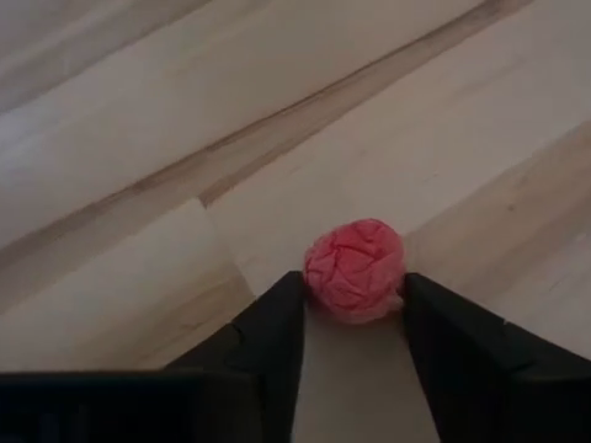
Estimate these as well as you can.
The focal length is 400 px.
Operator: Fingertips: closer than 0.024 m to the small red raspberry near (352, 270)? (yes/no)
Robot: yes
